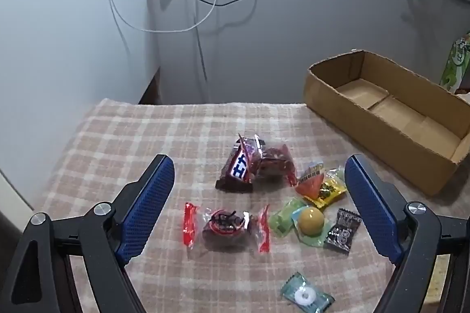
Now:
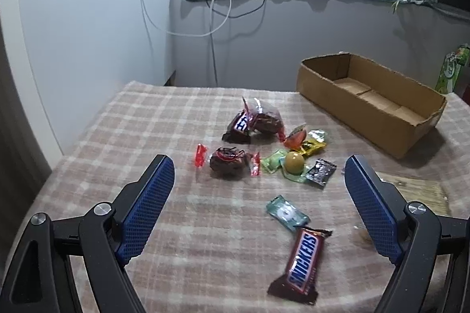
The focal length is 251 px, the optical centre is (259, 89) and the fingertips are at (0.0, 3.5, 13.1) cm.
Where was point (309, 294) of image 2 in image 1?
out of view
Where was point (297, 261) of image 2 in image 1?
out of view
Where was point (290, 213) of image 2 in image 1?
[311, 296]
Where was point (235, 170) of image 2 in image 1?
[236, 241]
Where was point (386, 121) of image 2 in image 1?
[421, 154]
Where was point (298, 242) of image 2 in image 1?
out of view
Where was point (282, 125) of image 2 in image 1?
[292, 163]
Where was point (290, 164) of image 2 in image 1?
[307, 226]
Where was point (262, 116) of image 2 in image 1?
[265, 160]
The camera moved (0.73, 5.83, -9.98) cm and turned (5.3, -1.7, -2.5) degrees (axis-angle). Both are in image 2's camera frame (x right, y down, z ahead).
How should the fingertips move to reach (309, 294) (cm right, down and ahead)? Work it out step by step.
Same point in image 1: out of view, so can't triangulate
Depth ≈ 14.9 cm
Right of the camera ≈ 4.0 cm
Down from the camera ≈ 16.5 cm
Offset = (right, down, depth) - fingertips = (4.0, 16.5, 14.9) - (0.0, 3.5, 13.1) = (4.0, 13.0, 1.8) cm
Would the fingertips close on that exact spot? no
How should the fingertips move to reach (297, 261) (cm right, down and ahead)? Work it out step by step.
Same point in image 1: out of view, so can't triangulate
Depth ≈ 17.1 cm
Right of the camera ≈ 3.1 cm
Down from the camera ≈ 14.3 cm
Offset = (right, down, depth) - fingertips = (3.1, 14.3, 17.1) - (0.0, 3.5, 13.1) = (3.1, 10.8, 4.0) cm
Would the fingertips close on that exact spot? no
